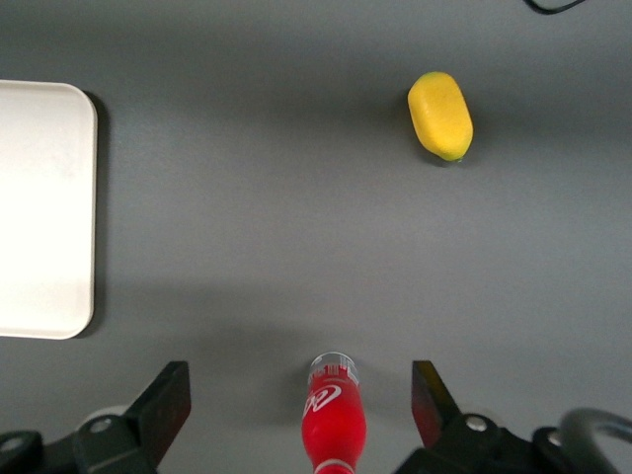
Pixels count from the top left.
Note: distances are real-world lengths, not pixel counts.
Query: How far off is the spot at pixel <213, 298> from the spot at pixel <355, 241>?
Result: 0.162 m
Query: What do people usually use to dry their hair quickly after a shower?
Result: A hair dryer
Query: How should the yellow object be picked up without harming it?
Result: Grip it gently around the middle so it doesn't get bruised or roll away.
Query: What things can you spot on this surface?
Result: A white tray, a yellow fruit, and a red bottle
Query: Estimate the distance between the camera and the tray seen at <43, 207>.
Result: 0.402 m
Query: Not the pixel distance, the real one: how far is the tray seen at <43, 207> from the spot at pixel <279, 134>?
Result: 0.264 m
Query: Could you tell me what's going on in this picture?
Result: A robot's dark gripper is over a grey surface holding a red bottle, a yellow lemon-like fruit and a white tray that is partly out of view.
